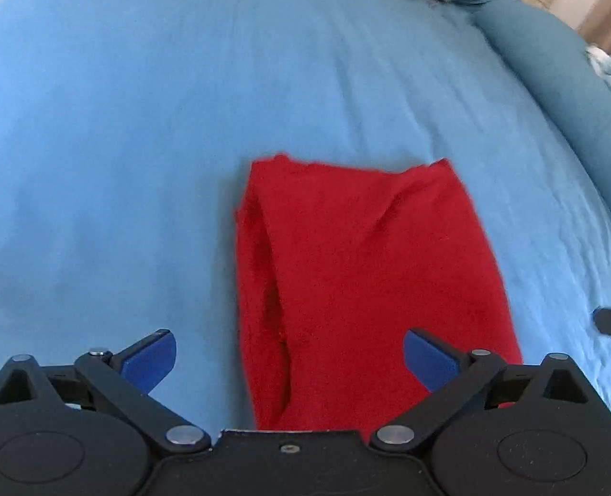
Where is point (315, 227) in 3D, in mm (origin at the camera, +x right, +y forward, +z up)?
(7, 256, 15)

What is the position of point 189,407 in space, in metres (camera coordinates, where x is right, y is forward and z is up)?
(-0.064, 0.175, -0.089)

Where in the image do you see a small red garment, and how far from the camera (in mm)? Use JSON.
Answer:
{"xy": [356, 282], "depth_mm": 242}

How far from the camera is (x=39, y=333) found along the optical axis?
160mm

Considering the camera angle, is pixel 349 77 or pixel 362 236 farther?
pixel 349 77

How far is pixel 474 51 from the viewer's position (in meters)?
0.715

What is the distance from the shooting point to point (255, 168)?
0.276 meters

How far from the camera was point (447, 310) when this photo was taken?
251 mm

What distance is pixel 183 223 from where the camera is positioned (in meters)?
0.232

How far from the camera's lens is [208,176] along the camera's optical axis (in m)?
0.259

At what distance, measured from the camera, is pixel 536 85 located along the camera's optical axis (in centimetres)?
68.8

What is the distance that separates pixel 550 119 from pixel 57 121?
92.8 centimetres

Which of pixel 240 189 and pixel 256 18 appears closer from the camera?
pixel 240 189

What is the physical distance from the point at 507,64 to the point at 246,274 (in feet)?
3.209

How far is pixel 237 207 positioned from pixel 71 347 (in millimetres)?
150

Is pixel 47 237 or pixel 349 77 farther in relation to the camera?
pixel 349 77

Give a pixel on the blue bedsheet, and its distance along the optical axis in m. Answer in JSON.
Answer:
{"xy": [102, 158], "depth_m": 0.234}

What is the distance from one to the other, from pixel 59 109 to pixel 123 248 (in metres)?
0.162

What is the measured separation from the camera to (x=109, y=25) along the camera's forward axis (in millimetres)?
322
